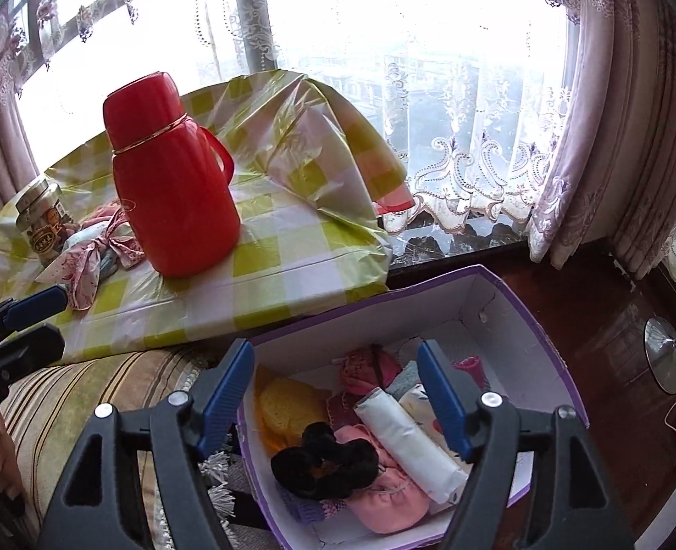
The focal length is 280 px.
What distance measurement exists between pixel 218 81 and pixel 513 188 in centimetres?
108.5

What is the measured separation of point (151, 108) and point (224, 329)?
0.233 meters

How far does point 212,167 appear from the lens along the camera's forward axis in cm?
27.2

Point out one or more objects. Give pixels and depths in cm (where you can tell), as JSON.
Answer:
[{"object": "jar", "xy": [42, 220]}, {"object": "checked tablecloth", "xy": [258, 275], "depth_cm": 29.7}, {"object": "red flask", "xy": [171, 183], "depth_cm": 23.2}]

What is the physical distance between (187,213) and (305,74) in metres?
0.285

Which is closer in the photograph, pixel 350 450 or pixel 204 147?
pixel 350 450

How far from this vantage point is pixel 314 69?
61.5 cm

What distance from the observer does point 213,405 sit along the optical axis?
0.243ft

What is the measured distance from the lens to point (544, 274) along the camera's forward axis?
1009mm

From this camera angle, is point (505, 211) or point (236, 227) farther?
point (505, 211)

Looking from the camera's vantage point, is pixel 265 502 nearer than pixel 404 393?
Yes

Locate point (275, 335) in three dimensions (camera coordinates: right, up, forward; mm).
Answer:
(-65, -63, 285)

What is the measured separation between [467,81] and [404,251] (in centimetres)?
66.2

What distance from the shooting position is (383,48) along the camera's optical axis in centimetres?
56.1

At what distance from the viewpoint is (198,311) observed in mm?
269

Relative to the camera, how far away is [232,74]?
1.849 feet

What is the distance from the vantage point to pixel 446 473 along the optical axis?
186 mm

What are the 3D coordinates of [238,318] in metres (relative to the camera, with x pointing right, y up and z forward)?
(-0.097, -0.043, 0.262)
